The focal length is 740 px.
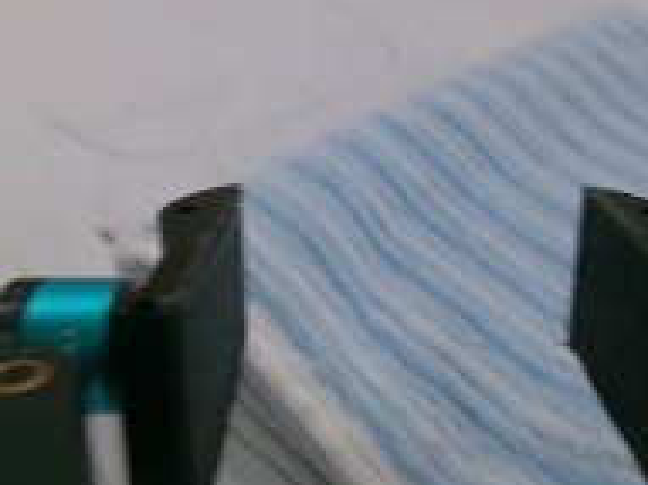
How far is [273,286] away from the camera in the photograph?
0.164m

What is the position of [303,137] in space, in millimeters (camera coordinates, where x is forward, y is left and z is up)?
(239, 6, 34)

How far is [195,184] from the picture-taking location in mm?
209

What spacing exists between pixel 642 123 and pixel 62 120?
19.9 centimetres

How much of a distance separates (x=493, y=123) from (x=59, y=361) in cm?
19.0

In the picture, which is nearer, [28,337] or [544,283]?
[28,337]

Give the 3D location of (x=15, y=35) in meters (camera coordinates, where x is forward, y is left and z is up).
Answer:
(0.251, 0.106, 0.071)

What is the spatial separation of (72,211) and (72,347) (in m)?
0.125

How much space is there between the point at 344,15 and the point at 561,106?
0.357 feet

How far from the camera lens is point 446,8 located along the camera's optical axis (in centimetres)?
34.3

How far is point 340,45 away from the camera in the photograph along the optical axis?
11.49 inches

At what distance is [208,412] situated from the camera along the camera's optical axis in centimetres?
8.0

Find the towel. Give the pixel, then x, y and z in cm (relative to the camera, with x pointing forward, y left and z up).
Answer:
(503, 364), at (16.9, -4.1, -2.8)

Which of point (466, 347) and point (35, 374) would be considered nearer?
point (35, 374)

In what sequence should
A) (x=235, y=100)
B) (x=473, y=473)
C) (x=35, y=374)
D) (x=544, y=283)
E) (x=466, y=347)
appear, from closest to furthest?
(x=35, y=374) → (x=473, y=473) → (x=466, y=347) → (x=544, y=283) → (x=235, y=100)

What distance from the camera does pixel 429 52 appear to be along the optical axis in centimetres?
30.4

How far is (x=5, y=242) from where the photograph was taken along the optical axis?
17.9cm

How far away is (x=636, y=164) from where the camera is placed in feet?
0.809
